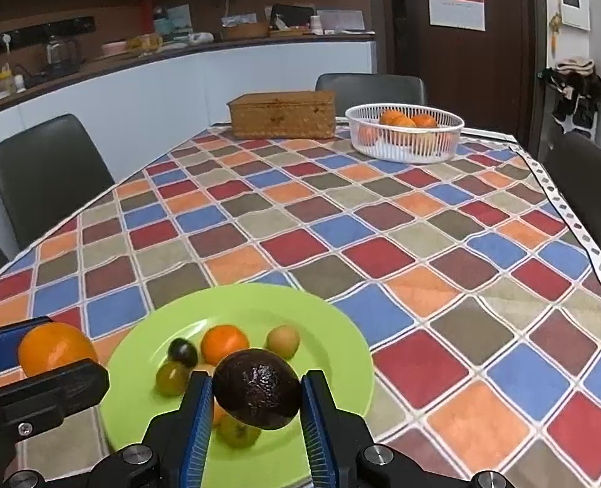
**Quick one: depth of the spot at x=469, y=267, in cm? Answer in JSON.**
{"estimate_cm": 42.4}

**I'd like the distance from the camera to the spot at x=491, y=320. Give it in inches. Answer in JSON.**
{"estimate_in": 13.6}

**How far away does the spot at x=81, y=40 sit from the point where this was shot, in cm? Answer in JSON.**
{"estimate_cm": 148.2}

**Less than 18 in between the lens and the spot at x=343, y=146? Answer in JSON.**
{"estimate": false}

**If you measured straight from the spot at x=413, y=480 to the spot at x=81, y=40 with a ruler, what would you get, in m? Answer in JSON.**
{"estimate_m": 2.071}

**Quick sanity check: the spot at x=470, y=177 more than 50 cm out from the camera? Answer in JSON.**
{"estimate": true}

